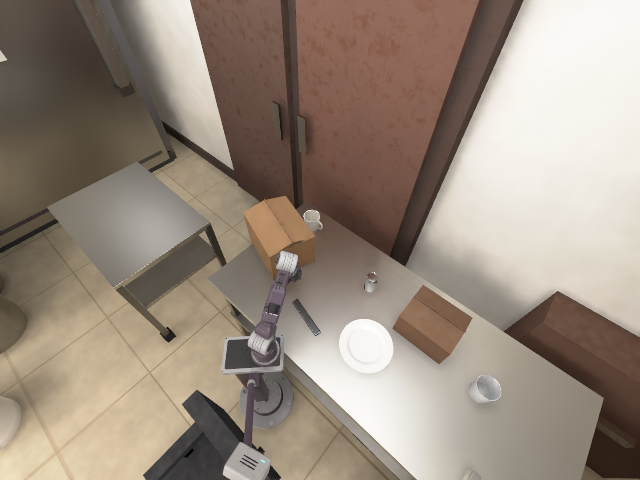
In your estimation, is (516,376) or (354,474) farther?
(354,474)

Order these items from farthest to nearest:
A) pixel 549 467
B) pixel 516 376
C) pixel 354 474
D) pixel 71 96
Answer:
pixel 71 96
pixel 354 474
pixel 516 376
pixel 549 467

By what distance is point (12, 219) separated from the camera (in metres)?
2.675

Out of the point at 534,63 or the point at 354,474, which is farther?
the point at 354,474

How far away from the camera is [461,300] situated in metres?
2.119

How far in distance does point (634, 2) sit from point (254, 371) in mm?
1732

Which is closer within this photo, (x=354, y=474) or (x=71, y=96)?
(x=354, y=474)

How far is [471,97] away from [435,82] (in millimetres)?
151

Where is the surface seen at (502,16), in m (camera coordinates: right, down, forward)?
(0.587, -0.719, 0.990)

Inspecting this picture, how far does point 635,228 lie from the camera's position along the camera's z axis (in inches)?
46.79

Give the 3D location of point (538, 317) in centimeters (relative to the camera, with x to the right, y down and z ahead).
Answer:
(111.9, 39.7, 157.7)

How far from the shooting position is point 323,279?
170.4cm

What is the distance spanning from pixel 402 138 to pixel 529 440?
139.9 centimetres

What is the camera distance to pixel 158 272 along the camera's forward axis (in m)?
2.138

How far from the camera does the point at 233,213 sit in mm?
3123

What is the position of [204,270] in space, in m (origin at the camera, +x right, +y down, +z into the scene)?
(-1.017, 0.268, 2.711)

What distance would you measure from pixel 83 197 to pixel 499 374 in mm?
2681

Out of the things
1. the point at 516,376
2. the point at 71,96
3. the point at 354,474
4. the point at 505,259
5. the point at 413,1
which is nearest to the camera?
the point at 413,1

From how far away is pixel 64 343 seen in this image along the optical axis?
7.562 ft

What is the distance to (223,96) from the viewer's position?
2292 millimetres

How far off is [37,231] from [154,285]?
5.929 ft

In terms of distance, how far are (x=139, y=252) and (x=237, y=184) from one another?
170.7 cm

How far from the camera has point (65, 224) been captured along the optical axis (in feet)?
6.382
